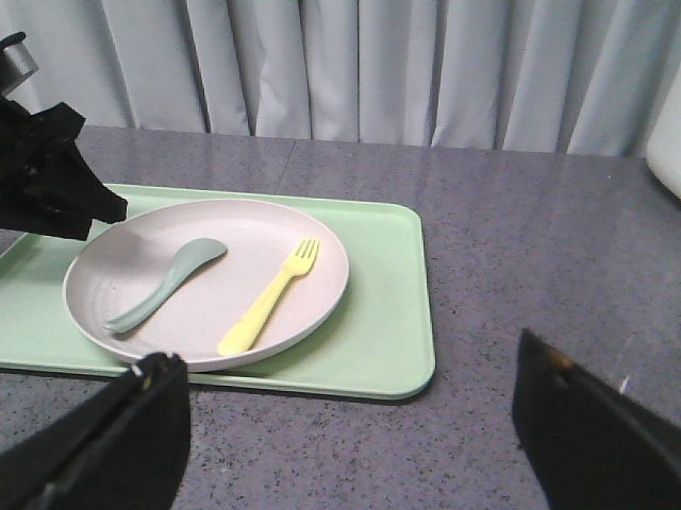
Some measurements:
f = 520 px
[request] distance from fingertips to the light-green tray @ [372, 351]? (Unit: cm) Digits only.
[reply] 28.9
